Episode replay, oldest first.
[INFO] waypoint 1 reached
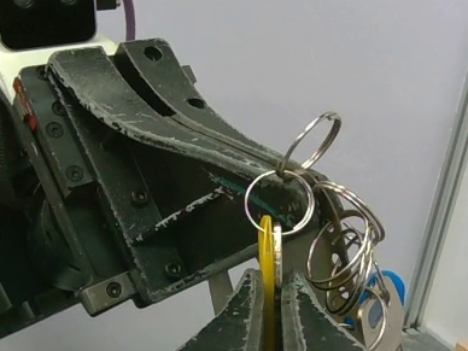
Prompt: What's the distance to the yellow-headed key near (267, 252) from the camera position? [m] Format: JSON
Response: {"estimate_m": 0.132}

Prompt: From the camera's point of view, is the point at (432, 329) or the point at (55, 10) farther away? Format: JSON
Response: {"estimate": "point at (432, 329)"}

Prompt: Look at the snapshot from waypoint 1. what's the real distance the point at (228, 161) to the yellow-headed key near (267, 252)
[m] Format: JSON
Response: {"estimate_m": 0.039}

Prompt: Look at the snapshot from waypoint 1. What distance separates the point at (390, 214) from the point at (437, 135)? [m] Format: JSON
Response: {"estimate_m": 0.161}

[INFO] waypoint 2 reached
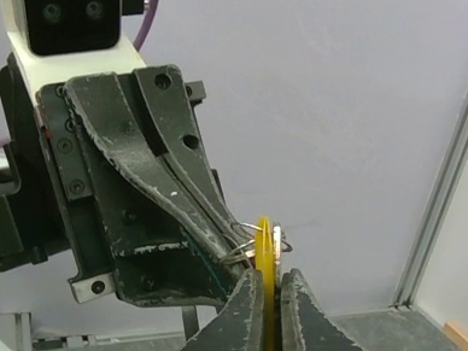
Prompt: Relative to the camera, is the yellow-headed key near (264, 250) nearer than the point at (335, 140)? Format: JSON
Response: {"estimate": true}

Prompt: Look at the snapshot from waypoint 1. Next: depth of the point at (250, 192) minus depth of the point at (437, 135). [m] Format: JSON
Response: {"estimate_m": -0.744}

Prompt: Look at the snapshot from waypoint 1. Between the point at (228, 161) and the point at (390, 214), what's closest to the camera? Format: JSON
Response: {"estimate": "point at (228, 161)"}

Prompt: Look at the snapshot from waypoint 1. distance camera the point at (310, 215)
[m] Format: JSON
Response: {"estimate_m": 0.141}

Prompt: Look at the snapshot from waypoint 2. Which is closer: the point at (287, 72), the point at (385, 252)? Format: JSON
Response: {"estimate": "point at (287, 72)"}

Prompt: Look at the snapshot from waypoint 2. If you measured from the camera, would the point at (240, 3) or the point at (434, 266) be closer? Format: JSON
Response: {"estimate": "point at (240, 3)"}

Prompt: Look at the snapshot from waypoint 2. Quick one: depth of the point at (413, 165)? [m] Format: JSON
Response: {"estimate_m": 0.937}

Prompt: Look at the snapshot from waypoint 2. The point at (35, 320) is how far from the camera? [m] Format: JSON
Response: {"estimate_m": 0.787}

